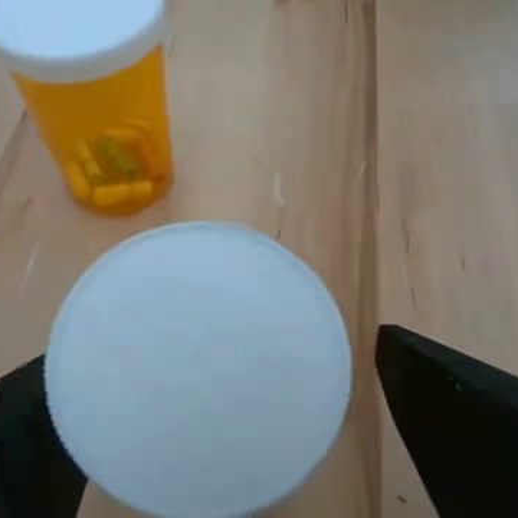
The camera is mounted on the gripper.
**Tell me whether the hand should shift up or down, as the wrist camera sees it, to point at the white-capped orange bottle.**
Up.

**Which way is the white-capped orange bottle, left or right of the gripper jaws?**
Left.

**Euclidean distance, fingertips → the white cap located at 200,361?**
Around 4.8 centimetres.

